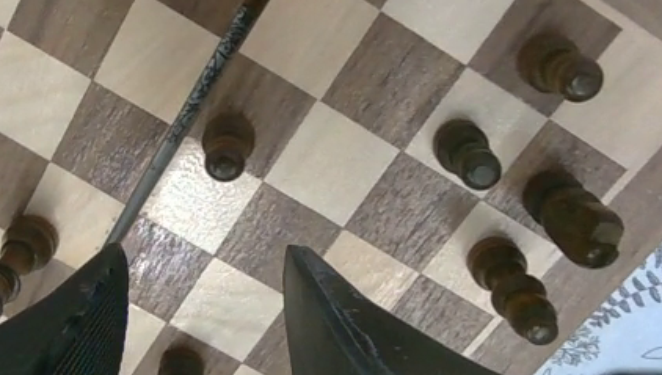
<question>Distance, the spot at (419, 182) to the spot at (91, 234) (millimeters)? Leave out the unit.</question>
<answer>105</answer>
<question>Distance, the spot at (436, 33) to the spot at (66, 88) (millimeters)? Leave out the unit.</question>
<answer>110</answer>
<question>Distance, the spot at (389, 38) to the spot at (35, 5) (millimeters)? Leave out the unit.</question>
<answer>103</answer>
